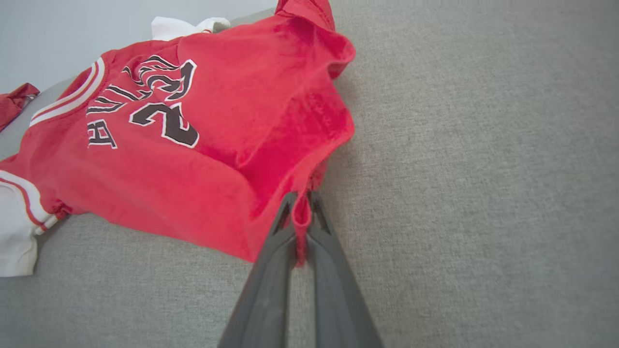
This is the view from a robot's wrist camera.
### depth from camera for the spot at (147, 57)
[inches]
I'd say 11.8 inches.

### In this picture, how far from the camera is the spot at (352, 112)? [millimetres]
It's about 179 millimetres away.

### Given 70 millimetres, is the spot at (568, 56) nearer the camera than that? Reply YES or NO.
NO

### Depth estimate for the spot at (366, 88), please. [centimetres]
Around 18.7 centimetres.

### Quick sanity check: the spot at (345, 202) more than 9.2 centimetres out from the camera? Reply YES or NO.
YES

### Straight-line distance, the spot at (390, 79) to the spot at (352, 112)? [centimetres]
Straight line: 4.3 centimetres.

